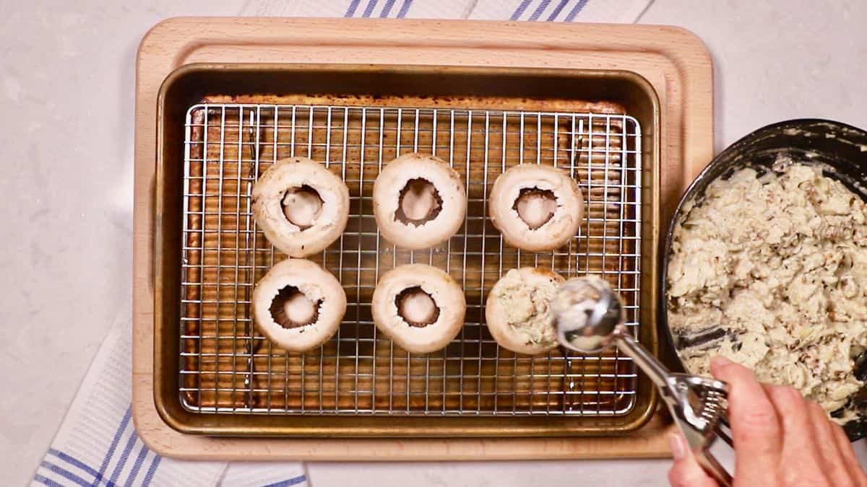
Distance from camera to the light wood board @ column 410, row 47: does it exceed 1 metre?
no

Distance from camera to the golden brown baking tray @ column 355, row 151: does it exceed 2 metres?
no

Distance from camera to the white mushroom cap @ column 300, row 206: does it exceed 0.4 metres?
yes

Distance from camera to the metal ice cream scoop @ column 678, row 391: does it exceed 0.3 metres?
yes

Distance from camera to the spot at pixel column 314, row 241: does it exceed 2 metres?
no

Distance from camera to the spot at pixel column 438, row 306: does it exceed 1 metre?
no

